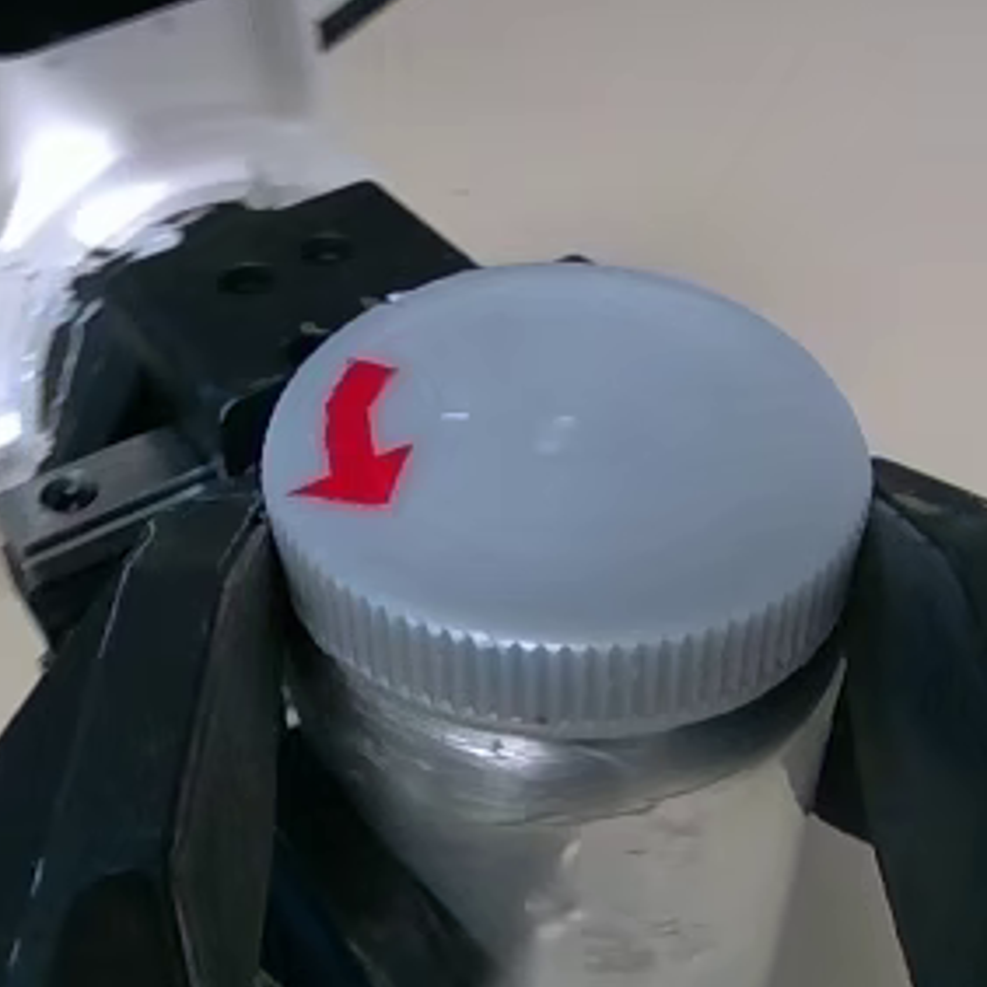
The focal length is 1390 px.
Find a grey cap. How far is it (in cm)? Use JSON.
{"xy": [565, 488], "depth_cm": 11.3}
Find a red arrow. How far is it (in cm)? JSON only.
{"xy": [365, 477], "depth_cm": 11.9}
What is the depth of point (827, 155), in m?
0.468
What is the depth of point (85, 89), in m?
0.162
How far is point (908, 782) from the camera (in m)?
0.106
